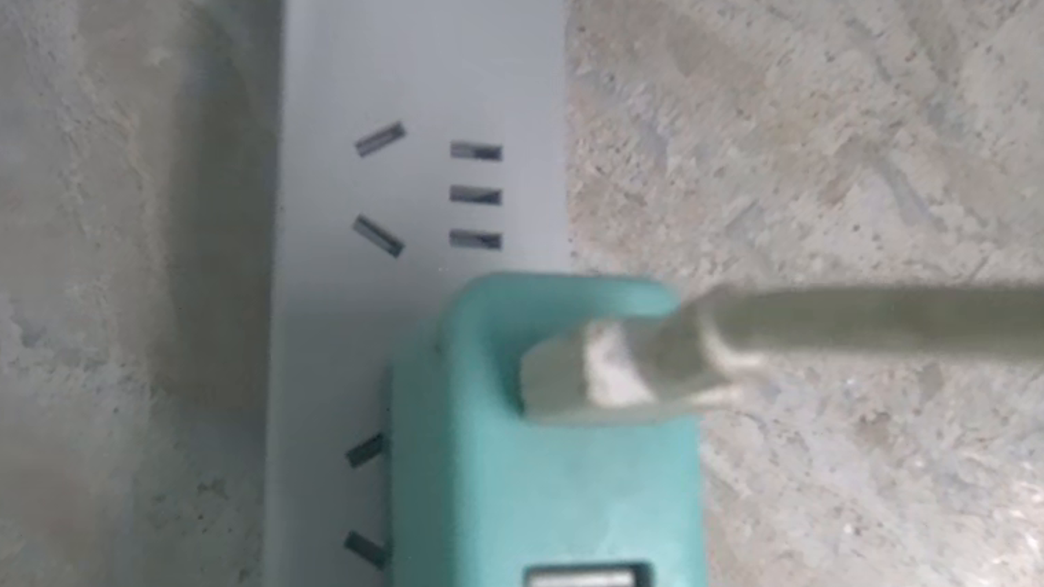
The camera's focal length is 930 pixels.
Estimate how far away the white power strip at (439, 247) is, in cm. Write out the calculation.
Physical size: about 3.7 cm
Opposite edges: (276, 241), (567, 252)
Size in pixels = sqrt((567 - 276)^2 + (252 - 241)^2) = 291 px
Distance = focal length * physical size / size in pixels = 930 * 3.7 / 291 = 11.8 cm
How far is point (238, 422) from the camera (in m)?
0.144
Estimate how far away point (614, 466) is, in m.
0.078
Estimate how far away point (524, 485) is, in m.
0.076
